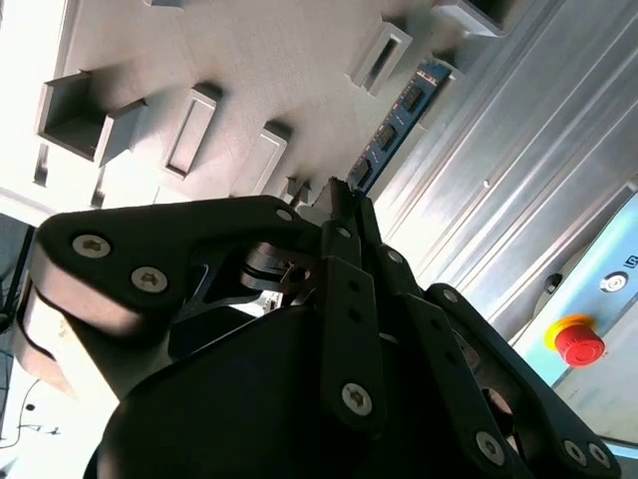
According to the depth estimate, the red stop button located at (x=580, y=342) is 10.5 inches from the camera.
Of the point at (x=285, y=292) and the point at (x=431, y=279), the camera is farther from the point at (x=431, y=279).
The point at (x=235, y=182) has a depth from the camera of 10.2 inches.
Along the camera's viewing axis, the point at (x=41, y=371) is 3.4 inches out.
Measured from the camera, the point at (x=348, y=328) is 3.2 inches away.
